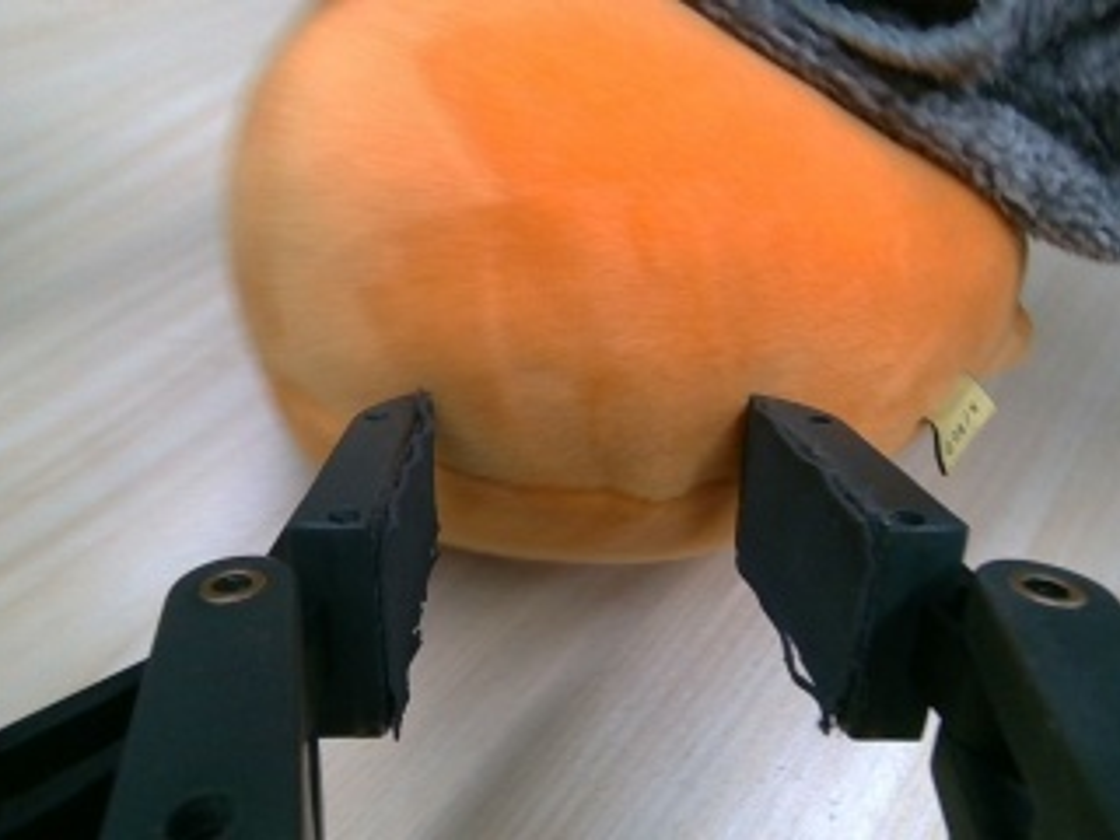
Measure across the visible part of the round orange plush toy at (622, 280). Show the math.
Real span ≈ 12.9 cm
Edge pixels: (239, 280), (1016, 280)
Apparent span = 1016 − 239 = 777 px
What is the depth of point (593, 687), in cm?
14.7
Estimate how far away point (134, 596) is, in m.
0.15
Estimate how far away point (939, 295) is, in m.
0.12
